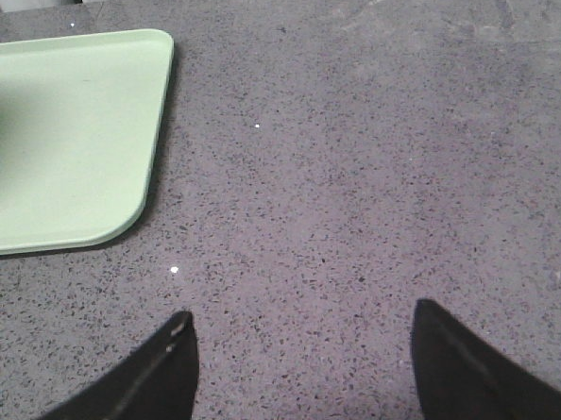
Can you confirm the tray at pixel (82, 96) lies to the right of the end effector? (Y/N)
N
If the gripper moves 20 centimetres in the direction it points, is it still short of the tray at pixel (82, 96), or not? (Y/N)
Y
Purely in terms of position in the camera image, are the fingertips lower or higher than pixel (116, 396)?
higher
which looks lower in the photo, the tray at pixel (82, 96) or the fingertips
the fingertips
